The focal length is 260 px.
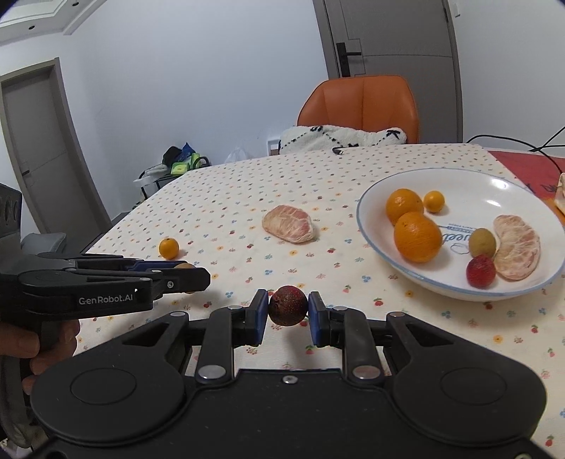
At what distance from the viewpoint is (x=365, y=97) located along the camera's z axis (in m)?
0.87

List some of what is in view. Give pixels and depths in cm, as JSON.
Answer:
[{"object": "white bowl", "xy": [509, 186], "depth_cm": 21.6}, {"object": "dark red round fruit", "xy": [288, 305], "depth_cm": 12.7}]

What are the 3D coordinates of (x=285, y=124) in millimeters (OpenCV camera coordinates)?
(-32, -752, 1711)

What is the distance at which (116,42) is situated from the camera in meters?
1.46

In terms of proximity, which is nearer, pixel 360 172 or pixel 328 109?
pixel 360 172

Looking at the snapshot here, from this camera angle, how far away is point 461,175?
261 millimetres

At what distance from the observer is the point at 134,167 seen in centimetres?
215.9

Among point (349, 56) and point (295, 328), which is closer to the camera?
point (295, 328)

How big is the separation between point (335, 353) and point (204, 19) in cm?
209.3

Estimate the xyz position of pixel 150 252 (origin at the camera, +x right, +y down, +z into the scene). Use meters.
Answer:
(-0.186, 0.026, 0.318)

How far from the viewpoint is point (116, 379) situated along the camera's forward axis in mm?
45

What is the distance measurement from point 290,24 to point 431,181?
65.48 inches

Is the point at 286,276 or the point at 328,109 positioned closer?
the point at 286,276

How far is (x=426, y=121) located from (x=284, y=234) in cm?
167.1

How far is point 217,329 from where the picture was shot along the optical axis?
0.08 metres

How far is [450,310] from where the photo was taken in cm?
16.1

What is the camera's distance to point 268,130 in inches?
69.30

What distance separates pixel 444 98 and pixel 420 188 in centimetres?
160.9
